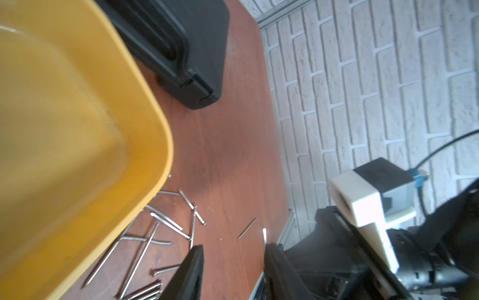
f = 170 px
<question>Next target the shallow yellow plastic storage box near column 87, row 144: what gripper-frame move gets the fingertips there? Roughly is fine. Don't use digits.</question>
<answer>Left by fourteen centimetres, up by three centimetres and forward by eight centimetres.</answer>
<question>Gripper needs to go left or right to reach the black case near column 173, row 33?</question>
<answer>Left.</answer>
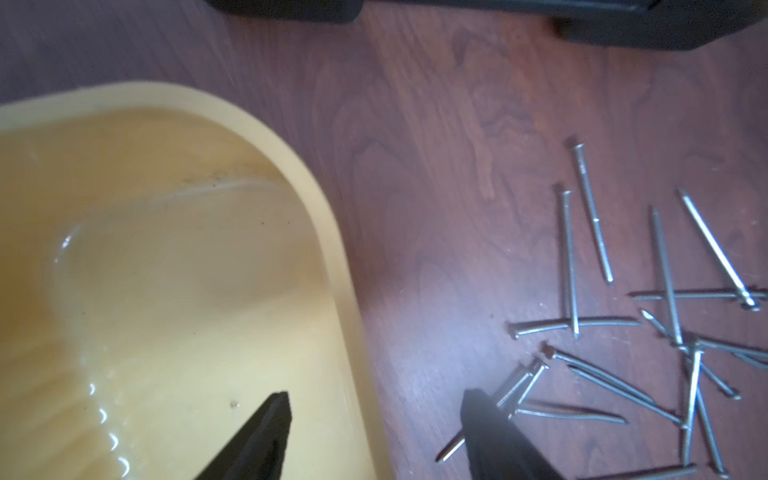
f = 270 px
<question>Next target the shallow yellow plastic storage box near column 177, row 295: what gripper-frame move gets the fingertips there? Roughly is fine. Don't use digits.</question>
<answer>Left by ten centimetres, up by zero centimetres and forward by five centimetres.</answer>
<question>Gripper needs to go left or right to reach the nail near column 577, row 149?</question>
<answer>Right.</answer>
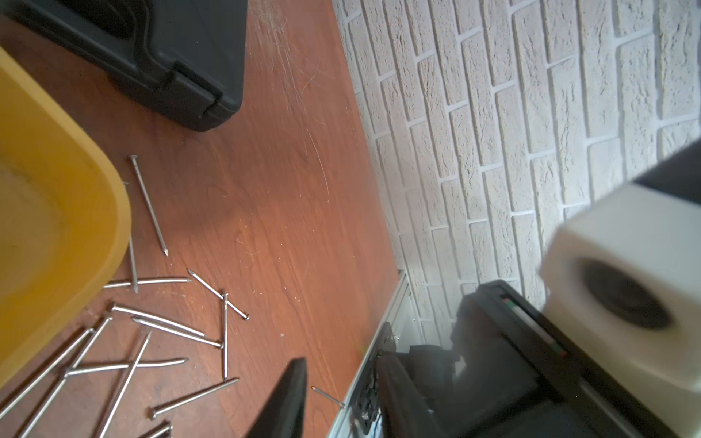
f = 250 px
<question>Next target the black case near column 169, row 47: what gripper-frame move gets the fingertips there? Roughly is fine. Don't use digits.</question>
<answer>Left by eleven centimetres, up by eleven centimetres and forward by thirteen centimetres.</answer>
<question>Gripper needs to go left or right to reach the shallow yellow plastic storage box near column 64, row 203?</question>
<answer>Left.</answer>
